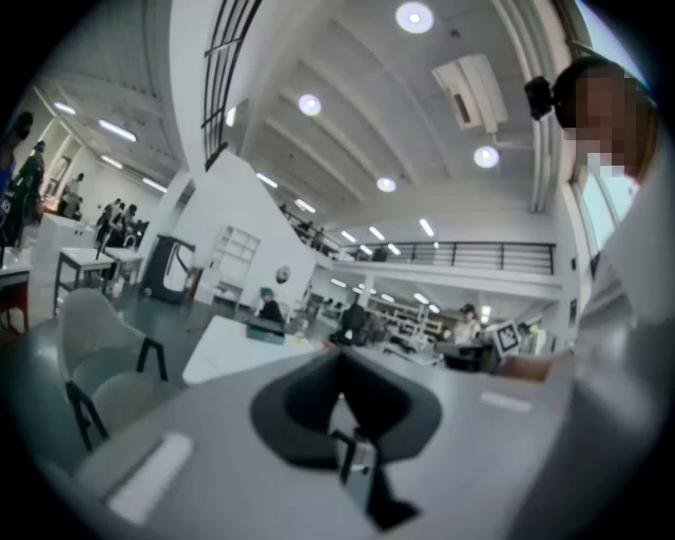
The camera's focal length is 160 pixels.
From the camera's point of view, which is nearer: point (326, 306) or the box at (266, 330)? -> box at (266, 330)
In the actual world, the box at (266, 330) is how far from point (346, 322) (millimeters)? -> 2298
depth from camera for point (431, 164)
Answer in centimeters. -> 427.5
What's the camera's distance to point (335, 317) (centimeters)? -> 872.7
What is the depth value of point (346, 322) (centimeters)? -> 306.6
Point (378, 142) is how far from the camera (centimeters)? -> 448.3
